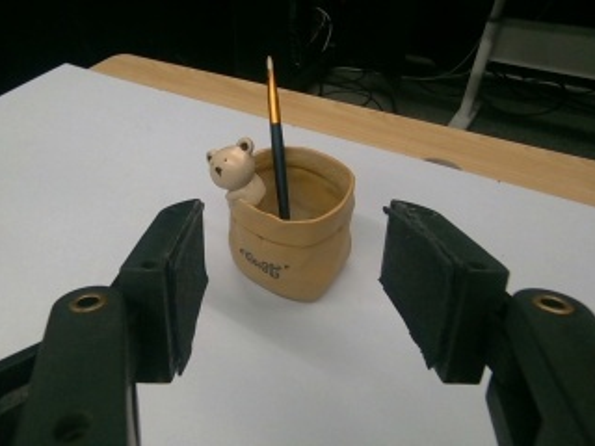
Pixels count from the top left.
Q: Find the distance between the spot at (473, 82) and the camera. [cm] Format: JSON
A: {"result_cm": 156.2}
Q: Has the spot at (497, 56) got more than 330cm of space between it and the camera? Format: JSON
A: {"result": false}
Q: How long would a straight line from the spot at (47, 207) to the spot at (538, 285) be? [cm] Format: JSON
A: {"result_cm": 40.1}
